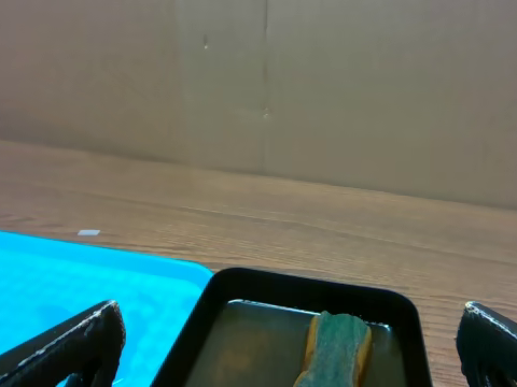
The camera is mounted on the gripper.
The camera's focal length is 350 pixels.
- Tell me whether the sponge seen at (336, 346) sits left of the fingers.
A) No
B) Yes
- A
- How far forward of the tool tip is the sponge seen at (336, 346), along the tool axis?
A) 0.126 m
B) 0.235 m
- A
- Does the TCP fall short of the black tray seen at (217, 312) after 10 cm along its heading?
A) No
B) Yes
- B
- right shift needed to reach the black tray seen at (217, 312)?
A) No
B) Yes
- A
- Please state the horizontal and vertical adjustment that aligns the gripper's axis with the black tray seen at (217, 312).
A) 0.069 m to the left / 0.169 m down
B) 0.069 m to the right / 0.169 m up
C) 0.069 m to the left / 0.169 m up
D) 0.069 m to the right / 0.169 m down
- A
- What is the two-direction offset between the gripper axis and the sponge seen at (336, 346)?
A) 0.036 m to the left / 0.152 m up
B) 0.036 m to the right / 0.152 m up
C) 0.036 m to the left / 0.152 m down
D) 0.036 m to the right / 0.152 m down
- D
